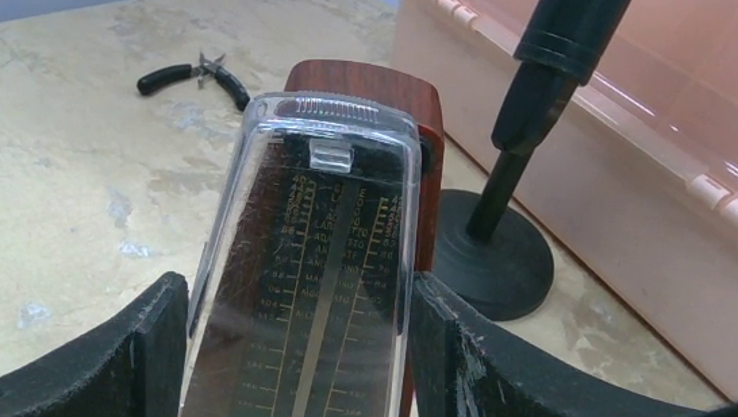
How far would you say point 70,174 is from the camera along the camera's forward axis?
378mm

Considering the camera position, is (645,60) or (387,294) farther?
(645,60)

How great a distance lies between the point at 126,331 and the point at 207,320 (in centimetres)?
3.2

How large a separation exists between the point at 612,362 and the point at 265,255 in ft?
0.979

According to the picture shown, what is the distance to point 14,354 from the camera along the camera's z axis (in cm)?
27.3

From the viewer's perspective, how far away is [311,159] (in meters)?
0.117

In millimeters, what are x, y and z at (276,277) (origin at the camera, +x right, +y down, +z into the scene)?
(-20, 15, 127)

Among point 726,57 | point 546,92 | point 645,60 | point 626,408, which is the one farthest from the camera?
point 645,60

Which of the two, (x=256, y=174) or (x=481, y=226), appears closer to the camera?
(x=256, y=174)

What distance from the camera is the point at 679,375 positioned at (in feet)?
1.189

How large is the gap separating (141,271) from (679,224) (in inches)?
11.93

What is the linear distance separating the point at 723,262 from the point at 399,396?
25.6 cm

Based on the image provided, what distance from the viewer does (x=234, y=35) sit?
0.578m

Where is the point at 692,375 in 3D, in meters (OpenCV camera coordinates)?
(0.190, 0.099, 0.364)

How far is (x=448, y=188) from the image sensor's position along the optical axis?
0.456 meters

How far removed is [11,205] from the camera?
13.59 inches

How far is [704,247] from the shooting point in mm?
330

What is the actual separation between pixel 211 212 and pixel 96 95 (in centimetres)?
16.6

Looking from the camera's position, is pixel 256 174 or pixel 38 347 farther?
pixel 38 347

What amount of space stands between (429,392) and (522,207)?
1.154 ft

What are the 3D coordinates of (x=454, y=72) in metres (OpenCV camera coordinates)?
(0.065, -0.105, 0.466)

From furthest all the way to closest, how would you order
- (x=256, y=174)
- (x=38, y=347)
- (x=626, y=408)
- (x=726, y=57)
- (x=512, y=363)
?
1. (x=726, y=57)
2. (x=38, y=347)
3. (x=256, y=174)
4. (x=512, y=363)
5. (x=626, y=408)

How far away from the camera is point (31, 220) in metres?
0.340
